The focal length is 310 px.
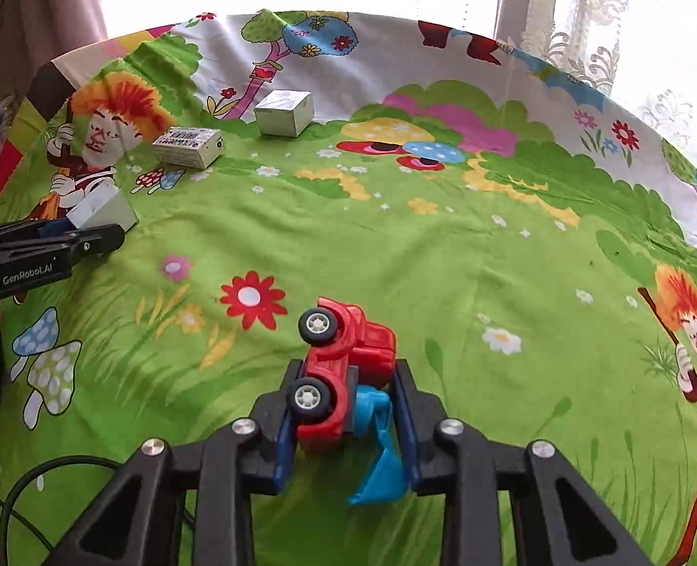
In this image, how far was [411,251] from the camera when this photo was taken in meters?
0.175

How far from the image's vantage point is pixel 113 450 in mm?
98

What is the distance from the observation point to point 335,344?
0.317 feet

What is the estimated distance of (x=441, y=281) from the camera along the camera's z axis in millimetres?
161

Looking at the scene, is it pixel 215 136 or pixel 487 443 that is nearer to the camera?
pixel 487 443

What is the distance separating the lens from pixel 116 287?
0.524 feet

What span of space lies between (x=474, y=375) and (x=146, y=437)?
5.95 inches

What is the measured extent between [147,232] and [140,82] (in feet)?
0.681

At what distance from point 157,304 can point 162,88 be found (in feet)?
0.914

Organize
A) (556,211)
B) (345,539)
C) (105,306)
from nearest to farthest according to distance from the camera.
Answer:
(345,539) < (105,306) < (556,211)

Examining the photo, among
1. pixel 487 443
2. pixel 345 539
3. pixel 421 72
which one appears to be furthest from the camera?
pixel 421 72

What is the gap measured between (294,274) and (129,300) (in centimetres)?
10.4

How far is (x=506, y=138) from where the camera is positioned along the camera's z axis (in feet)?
0.876

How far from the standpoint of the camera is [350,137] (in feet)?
0.893

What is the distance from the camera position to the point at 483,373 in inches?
4.99

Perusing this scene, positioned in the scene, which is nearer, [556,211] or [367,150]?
[556,211]

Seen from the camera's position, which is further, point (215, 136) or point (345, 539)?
point (215, 136)

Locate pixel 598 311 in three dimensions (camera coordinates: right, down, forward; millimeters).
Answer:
(154, 17, 146)

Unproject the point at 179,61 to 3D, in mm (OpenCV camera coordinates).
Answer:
(-200, -264, 259)

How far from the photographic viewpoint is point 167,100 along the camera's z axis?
0.265 meters

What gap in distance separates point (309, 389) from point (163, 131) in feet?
1.071

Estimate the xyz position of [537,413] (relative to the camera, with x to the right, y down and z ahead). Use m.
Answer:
(0.085, 0.058, 0.112)

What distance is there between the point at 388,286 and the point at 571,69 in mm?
377
